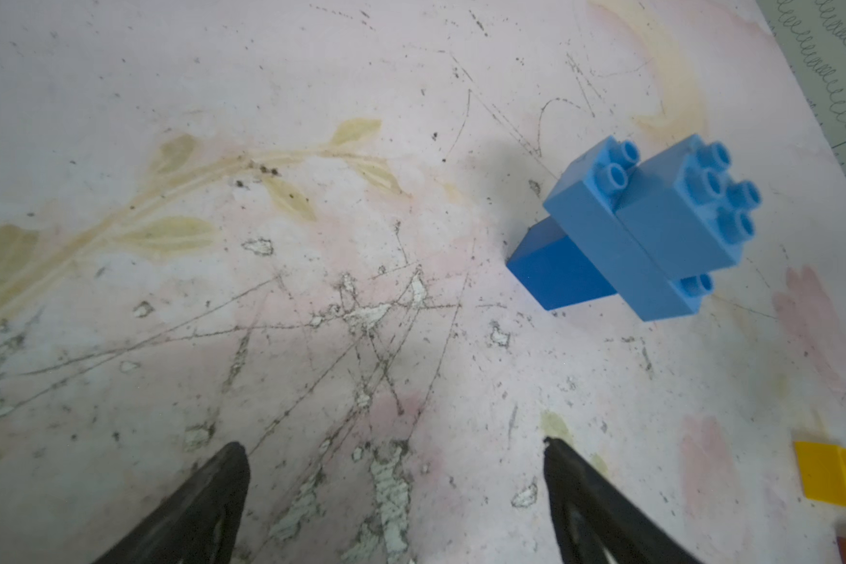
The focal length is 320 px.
The arm's lateral step to align the jaws with the light blue brick at (682,207) is 0.088 meters right.
The along-axis distance from the fingertips to the light blue brick at (682,207) works out to 0.035 meters.
